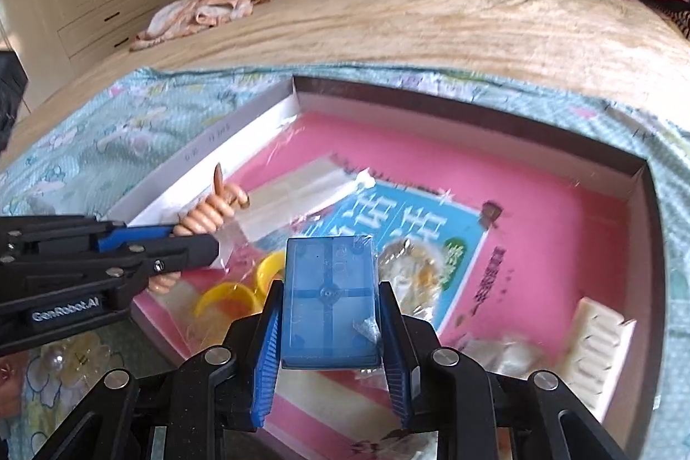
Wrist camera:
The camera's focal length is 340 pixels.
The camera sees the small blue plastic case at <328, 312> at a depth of 0.097 m.
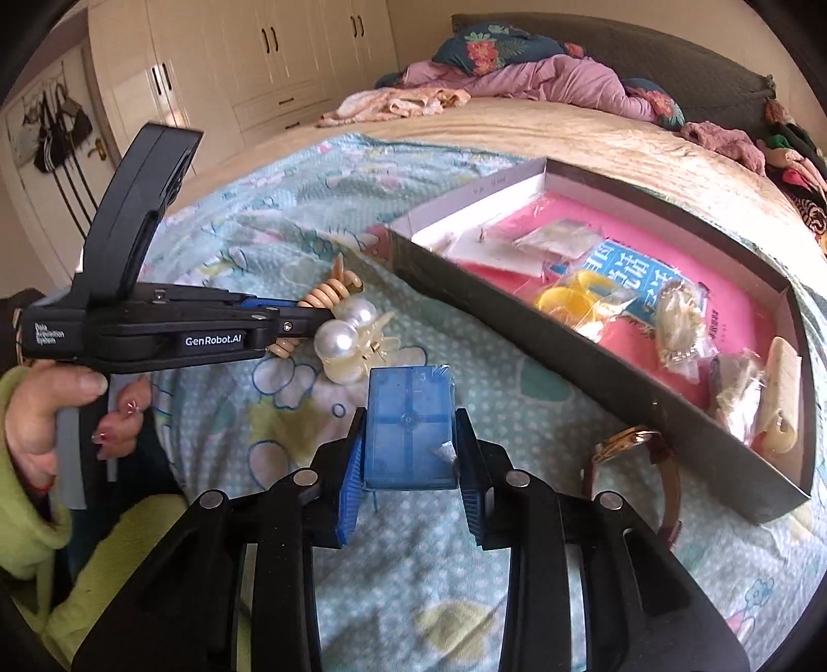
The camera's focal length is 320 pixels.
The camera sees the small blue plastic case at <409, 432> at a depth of 0.098 m.
